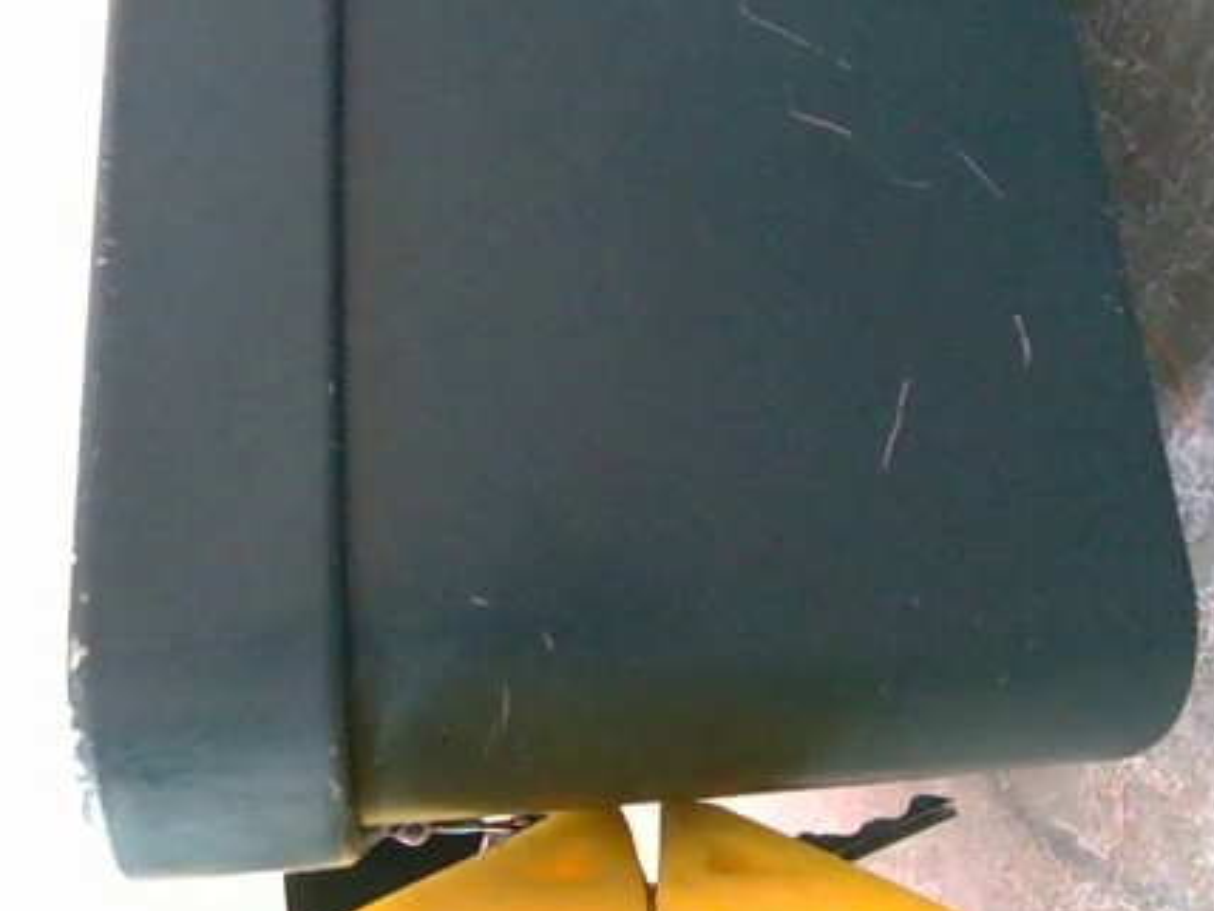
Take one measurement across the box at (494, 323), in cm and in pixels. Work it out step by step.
Physical span ≈ 7.6 cm
Edge pixels: (92, 323), (1135, 323)
Span in the image = 1135 - 92 = 1043 px
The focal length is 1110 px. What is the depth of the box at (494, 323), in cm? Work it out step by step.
Distance = focal length · physical span / span in the image = 1110 · 7.6 / 1043 = 8.1 cm
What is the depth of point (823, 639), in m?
0.077
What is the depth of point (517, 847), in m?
0.082
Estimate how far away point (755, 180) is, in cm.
8.4
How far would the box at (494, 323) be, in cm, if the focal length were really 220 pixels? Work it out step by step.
Distance = focal length · physical span / span in the image = 220 · 7.6 / 1043 = 1.6 cm
